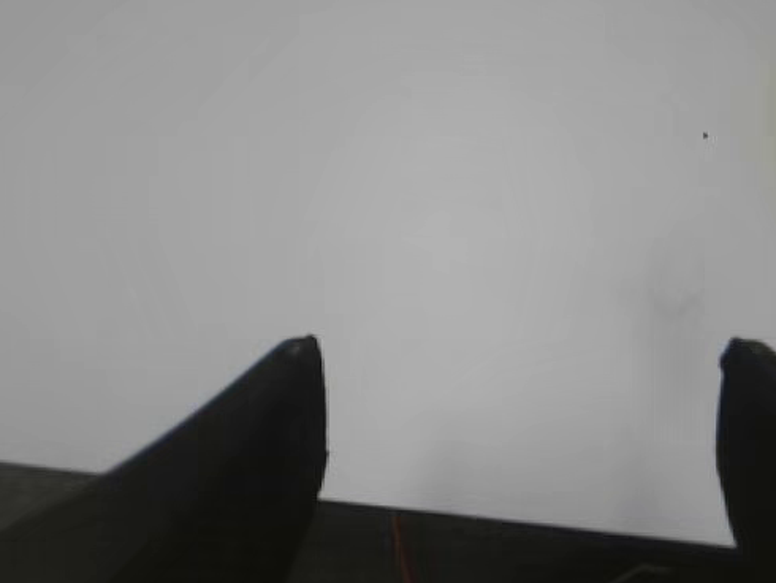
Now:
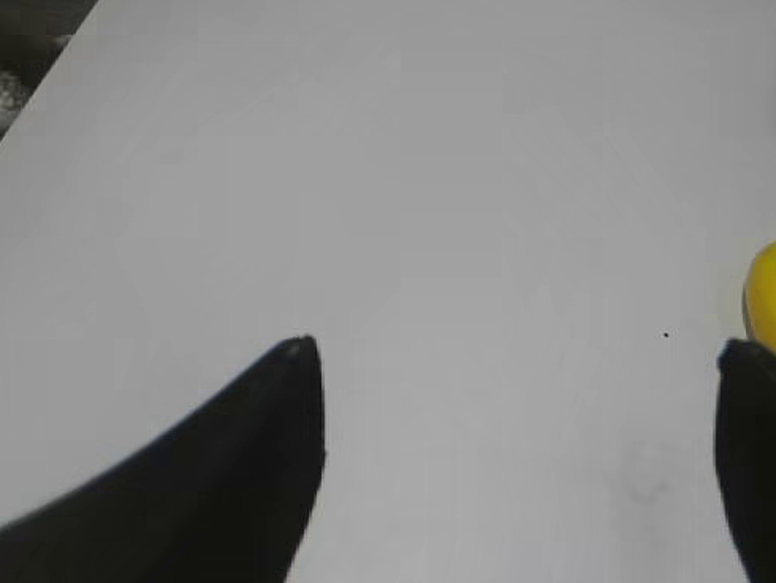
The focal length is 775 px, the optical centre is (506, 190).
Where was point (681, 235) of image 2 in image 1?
[730, 16]
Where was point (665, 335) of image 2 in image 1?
[704, 135]
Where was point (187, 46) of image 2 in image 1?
out of view
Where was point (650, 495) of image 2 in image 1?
[678, 310]
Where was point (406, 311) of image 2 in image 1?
[415, 118]
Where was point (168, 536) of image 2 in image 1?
on the gripper
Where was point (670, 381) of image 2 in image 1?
[707, 188]
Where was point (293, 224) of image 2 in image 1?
[284, 18]
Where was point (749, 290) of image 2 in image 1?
out of view
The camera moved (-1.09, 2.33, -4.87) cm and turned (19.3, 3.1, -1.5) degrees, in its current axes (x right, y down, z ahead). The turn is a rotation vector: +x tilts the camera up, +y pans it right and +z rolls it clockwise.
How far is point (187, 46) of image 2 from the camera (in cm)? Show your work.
Same point in image 1: out of view, so can't triangulate
Depth by eye: about 51.4 cm
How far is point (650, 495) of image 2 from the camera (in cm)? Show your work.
Same point in image 1: (678, 310)
Lens distortion: small
Corrected for the turn = (678, 310) rotated by (-19.3, -3.1, 1.5) degrees = (645, 605)
Disparity in y = 605 - 495 = 110 px
Pixels from centre = 605 - 190 = 415 px
Depth = (focal length * move down - pixels from centre * move ahead) / disparity = (775 * 2.33 - 415 * (-4.87)) / 110 = (1805.75 - (-2021.05)) / 110 = 3826.8 / 110 = 34.8 cm
